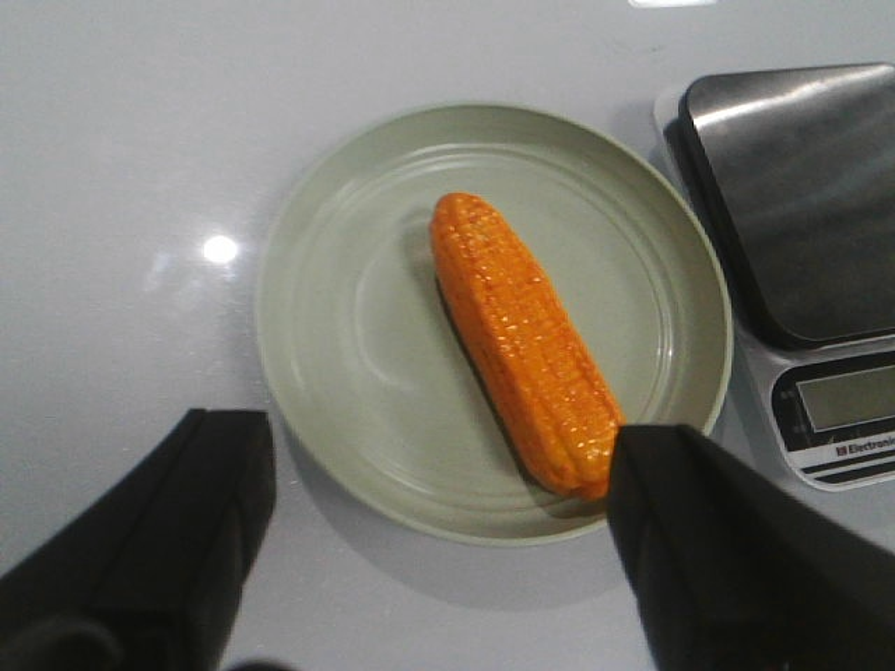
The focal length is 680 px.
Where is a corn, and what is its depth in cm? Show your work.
Position in the image: (520, 338)
Edges: (476, 372), (572, 322)
Span in the image = sqrt((572 - 476)^2 + (372 - 322)^2) = 108 px
Physical span ≈ 4.2 cm
Depth = focal length * physical span / span in the image = 680 * 4.2 / 108 = 26.4 cm
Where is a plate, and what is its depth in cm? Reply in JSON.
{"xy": [350, 322], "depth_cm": 29.3}
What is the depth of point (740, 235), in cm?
29.9
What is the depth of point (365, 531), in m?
0.268
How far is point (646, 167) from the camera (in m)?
0.316
